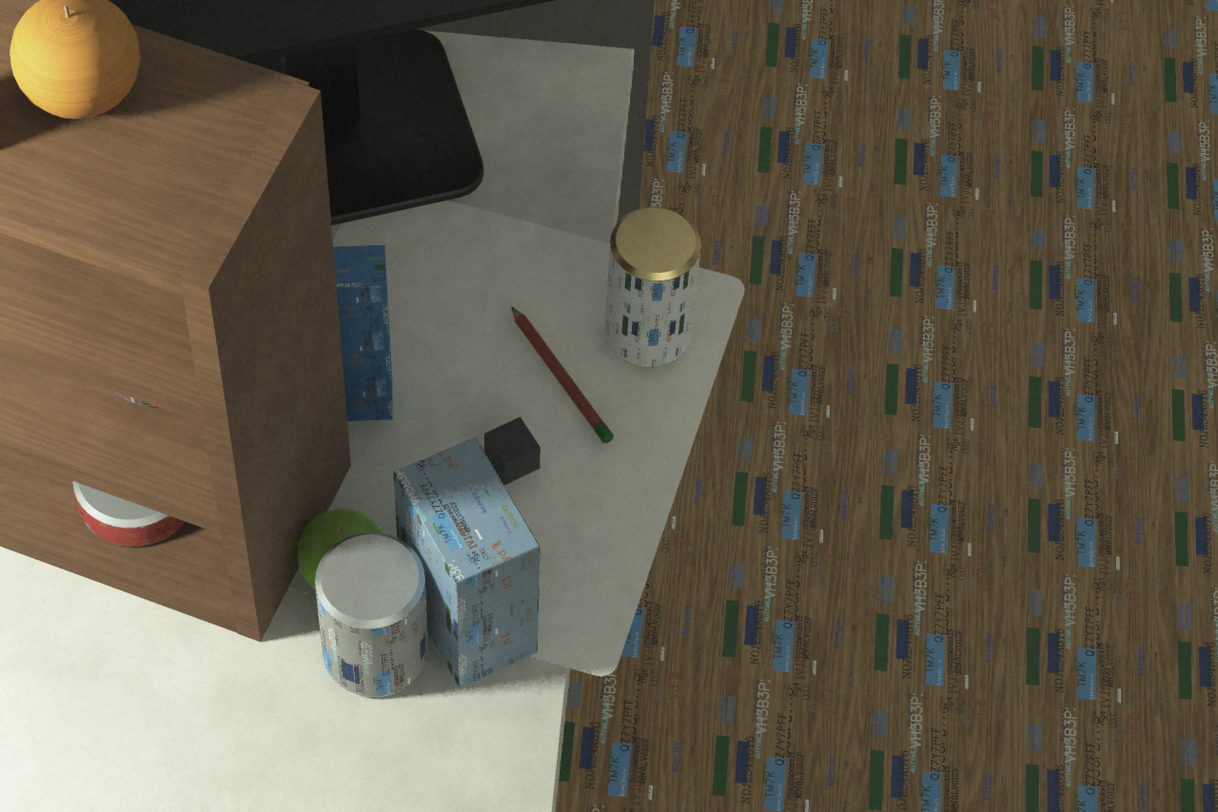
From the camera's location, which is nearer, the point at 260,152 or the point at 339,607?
the point at 260,152

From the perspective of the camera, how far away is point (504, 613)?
1.96m

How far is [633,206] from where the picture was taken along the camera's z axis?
2753mm

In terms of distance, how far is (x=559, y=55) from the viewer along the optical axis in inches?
91.73

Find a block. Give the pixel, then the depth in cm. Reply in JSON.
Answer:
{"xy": [512, 451], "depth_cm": 209.1}

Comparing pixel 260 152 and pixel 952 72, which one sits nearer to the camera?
pixel 260 152

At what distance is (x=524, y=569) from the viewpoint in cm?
192.4

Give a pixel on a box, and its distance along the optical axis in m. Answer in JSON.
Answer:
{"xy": [470, 560], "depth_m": 1.901}

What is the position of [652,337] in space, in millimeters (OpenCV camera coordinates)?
(32, -51, 2130)

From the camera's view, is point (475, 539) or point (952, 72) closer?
point (475, 539)

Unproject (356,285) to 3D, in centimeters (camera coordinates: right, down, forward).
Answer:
(-17.5, -8.3, 199.1)

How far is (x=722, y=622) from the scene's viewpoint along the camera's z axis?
3128 mm

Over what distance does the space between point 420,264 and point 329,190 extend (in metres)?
0.10

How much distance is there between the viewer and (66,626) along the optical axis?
2037mm

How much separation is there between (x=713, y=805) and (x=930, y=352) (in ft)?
2.07

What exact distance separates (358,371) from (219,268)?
0.41 metres

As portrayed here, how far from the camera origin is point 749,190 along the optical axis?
11.296ft

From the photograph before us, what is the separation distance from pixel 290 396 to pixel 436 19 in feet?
1.35

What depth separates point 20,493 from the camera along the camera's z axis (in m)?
2.07
